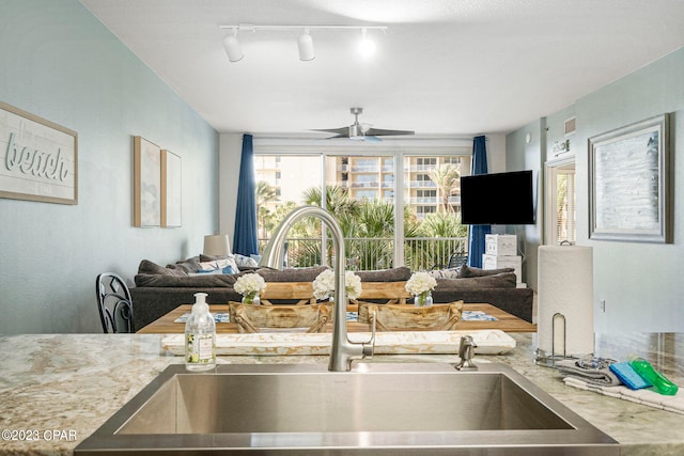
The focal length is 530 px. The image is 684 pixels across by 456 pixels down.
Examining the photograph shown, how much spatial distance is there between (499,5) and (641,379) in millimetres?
2868

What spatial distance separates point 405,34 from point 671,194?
8.36ft

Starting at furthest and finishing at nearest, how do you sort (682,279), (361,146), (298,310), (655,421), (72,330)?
(361,146), (682,279), (72,330), (298,310), (655,421)

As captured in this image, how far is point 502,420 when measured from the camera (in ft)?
3.94

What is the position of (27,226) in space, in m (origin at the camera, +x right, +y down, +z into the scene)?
(-1.63, -0.01, 2.77)

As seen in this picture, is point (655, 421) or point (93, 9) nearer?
point (655, 421)

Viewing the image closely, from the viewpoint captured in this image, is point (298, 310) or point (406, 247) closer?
point (298, 310)

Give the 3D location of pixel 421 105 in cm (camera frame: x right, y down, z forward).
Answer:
(93, -144, 625)

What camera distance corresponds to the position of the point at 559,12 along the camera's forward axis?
11.4 feet

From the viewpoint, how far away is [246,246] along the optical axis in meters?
8.16

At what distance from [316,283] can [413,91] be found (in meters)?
3.74

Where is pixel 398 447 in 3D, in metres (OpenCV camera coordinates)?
(0.09, 0.34, 0.84)

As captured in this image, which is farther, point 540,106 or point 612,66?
point 540,106

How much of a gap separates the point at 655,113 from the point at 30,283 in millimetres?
4836

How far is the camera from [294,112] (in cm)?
662

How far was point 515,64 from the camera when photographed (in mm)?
4656

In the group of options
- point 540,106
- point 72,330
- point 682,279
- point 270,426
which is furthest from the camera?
point 540,106

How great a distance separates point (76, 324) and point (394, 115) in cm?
466

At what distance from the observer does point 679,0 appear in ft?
11.0

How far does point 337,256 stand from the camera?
120 centimetres

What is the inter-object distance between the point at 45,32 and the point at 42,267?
4.28ft

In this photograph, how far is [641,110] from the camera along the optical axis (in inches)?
189

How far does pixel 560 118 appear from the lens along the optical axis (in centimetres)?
664
